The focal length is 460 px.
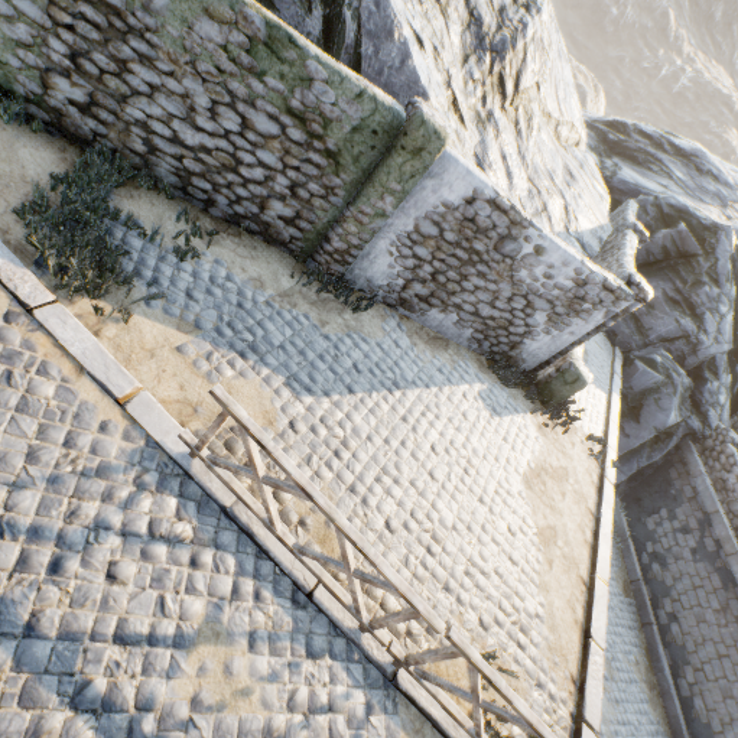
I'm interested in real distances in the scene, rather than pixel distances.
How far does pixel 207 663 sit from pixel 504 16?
16725 mm

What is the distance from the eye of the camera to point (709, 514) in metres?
15.5

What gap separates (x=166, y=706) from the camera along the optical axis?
12.6ft

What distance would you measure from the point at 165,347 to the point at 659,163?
86.1 feet

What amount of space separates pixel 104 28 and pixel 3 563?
6.46m

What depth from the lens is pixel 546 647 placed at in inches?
279

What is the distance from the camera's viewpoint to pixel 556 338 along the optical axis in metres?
10.9

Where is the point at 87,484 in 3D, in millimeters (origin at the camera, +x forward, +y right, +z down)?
(4506, -2875, 1186)

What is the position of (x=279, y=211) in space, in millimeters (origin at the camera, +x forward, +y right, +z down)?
(8150, -1562, -2676)

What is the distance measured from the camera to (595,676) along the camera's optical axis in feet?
23.6

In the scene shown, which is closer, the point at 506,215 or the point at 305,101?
the point at 305,101

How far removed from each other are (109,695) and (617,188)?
24.0m

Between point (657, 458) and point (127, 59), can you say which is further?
point (657, 458)

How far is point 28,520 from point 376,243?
6.78 metres

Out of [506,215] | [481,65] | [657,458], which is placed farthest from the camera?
[657,458]

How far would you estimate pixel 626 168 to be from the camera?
23.1 m

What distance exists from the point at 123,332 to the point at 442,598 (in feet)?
18.4

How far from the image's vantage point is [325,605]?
5.24m

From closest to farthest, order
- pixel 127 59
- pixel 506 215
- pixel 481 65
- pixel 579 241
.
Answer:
pixel 127 59, pixel 506 215, pixel 481 65, pixel 579 241

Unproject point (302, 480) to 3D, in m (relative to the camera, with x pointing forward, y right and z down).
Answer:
(4.61, -0.68, 1.15)

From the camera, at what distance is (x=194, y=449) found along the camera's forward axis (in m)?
5.16

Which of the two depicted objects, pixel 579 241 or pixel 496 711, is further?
pixel 579 241

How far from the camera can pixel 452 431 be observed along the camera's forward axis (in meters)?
8.82
